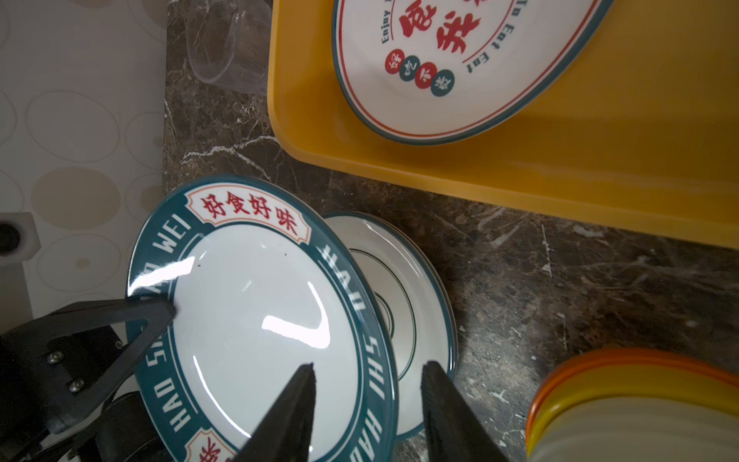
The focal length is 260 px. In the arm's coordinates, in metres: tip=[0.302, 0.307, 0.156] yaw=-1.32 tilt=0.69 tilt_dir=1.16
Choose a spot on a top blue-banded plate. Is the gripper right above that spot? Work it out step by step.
Top blue-banded plate: at (263, 281)
Where the gripper would land: (391, 352)
Gap right in the picture ≈ -0.093 m
Gap up in the picture ≈ 0.015 m
Picture right, in the arm's axes = (cos(yaw), sin(yaw)) = (cos(-1.32), sin(-1.32)) = (0.248, -0.969)
Picture up, in the arm's axes = (-sin(yaw), cos(yaw)) = (0.969, 0.248)
Move = gap right × picture right + gap up × picture up = -0.093 × (0.248, -0.969) + 0.015 × (0.969, 0.248) = (-0.009, 0.094) m
New position = tip + move = (0.302, 0.307) + (-0.009, 0.094) = (0.293, 0.401) m
Distance to move = √((-0.009)² + 0.094²) = 0.094 m
Lined up (within 0.02 m)? 0.094 ≥ 0.02, so no
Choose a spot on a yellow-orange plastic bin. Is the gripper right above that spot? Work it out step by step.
Yellow-orange plastic bin: at (619, 149)
Where the gripper would land: (391, 352)
Gap right in the picture ≈ 0.091 m
Gap up in the picture ≈ 0.091 m
Picture right, in the arm's axes = (cos(yaw), sin(yaw)) = (cos(-1.32), sin(-1.32)) = (0.248, -0.969)
Picture up, in the arm's axes = (-sin(yaw), cos(yaw)) = (0.969, 0.248)
Move = gap right × picture right + gap up × picture up = 0.091 × (0.248, -0.969) + 0.091 × (0.969, 0.248) = (0.111, -0.066) m
New position = tip + move = (0.302, 0.307) + (0.111, -0.066) = (0.413, 0.241) m
Distance to move = √(0.111² + (-0.066)²) = 0.129 m
Lined up (within 0.02 m)? 0.129 ≥ 0.02, so no
